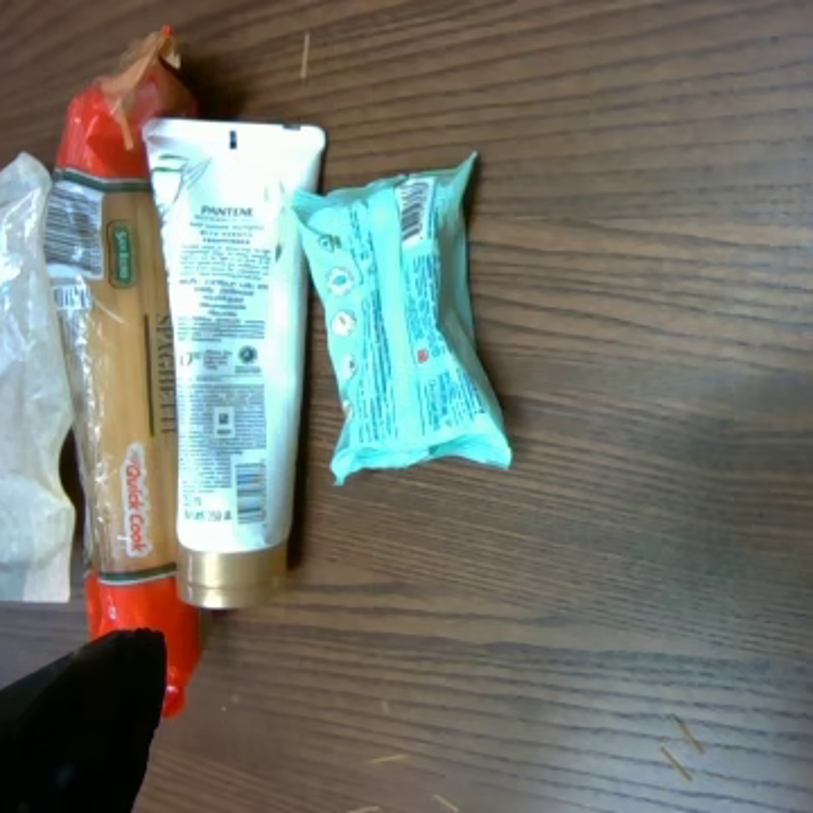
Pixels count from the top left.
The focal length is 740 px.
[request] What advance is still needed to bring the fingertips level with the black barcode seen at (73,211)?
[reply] Roughly 24.4 cm.
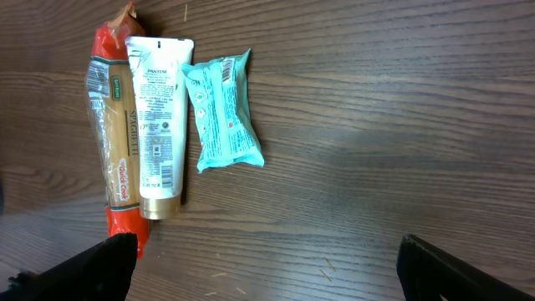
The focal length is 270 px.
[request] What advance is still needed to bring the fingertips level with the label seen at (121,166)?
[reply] Roughly 21.2 cm.
